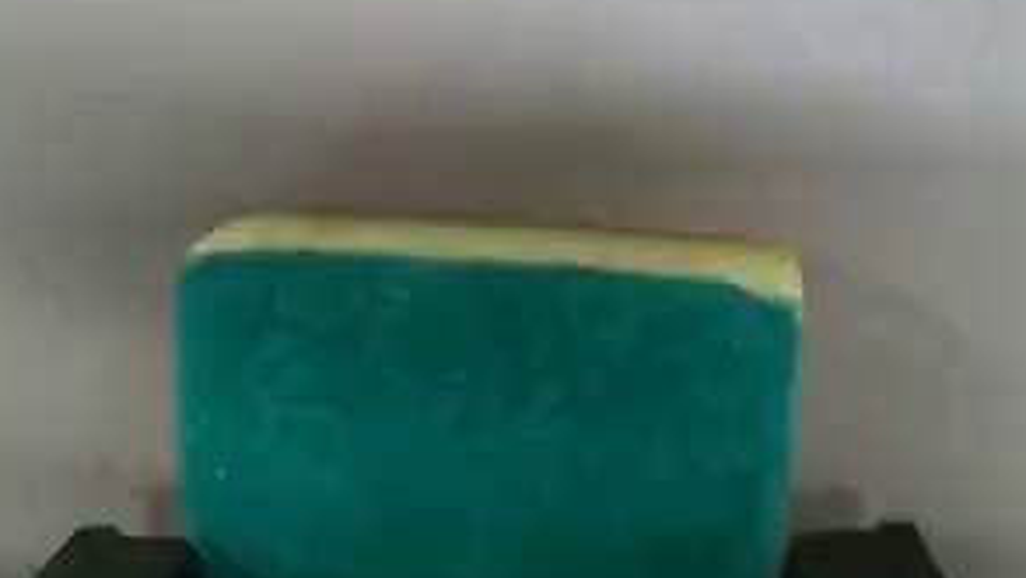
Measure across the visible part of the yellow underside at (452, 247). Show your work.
Real size ≈ 6.4 cm
Opposite edges: (220, 230), (800, 274)
Apparent size = √((800 − 220)² + (274 − 230)²) = 582 px
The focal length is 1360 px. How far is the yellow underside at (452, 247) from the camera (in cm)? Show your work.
Depth = focal length × real size / apparent size = 1360 × 6.4 / 582 = 15.0 cm
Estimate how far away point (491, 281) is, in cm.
14.0
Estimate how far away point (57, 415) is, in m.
0.172
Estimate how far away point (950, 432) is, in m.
0.165
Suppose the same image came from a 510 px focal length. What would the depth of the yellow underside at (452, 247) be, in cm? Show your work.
Depth = focal length × real size / apparent size = 510 × 6.4 / 582 = 5.6 cm
